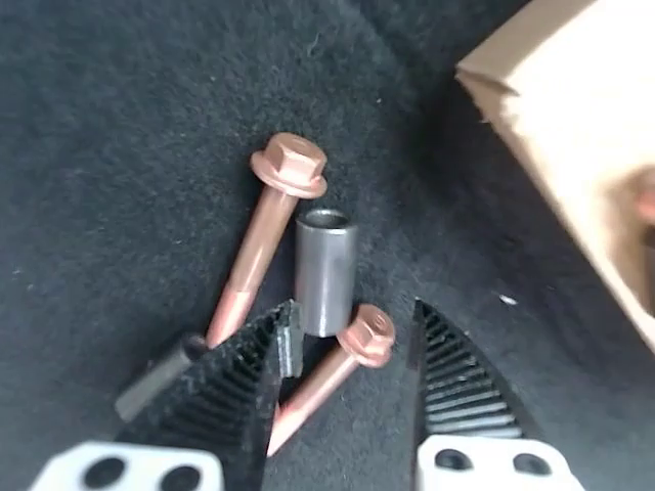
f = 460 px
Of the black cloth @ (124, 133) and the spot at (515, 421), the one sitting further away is the black cloth @ (124, 133).
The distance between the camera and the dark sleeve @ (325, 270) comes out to 0.139 m.
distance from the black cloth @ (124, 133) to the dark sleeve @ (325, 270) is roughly 0.072 m
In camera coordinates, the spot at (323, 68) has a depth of 0.130 m.
